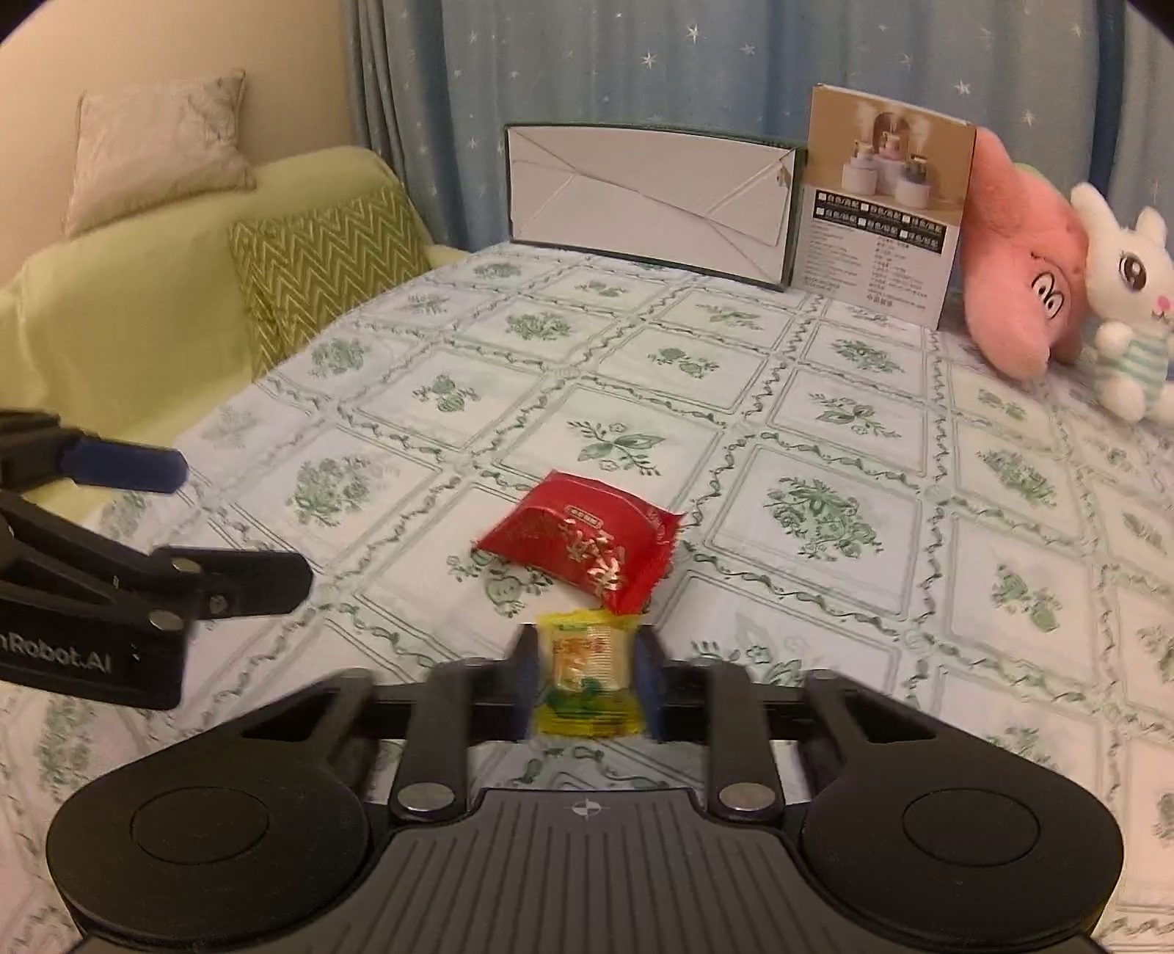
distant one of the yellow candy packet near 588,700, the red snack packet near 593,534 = red snack packet
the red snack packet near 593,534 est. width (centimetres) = 3.5
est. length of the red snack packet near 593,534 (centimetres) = 5.3
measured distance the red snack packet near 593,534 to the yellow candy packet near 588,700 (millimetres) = 57
